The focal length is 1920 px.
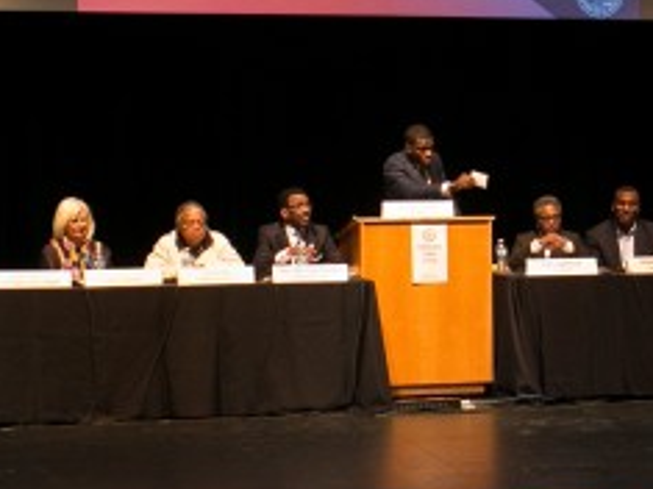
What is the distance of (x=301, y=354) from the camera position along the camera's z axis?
8.94 m

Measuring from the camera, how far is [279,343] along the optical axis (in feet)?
29.3

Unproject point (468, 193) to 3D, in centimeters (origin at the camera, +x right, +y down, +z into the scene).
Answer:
(95, -35, 1304)

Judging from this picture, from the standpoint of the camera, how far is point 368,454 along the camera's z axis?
7648 millimetres

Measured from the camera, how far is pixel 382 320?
9050 millimetres

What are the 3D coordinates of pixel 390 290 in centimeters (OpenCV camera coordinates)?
(30, 21, 905)

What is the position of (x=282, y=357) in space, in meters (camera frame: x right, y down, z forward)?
(-0.20, 0.51, 8.92)

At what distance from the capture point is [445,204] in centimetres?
916

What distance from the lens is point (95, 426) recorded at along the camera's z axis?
8.68 meters

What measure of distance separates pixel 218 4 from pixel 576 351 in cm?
292

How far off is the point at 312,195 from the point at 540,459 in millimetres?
5917

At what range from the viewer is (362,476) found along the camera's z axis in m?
7.08

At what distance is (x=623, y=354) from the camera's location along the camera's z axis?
30.2 feet

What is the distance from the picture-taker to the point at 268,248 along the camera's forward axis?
940 cm
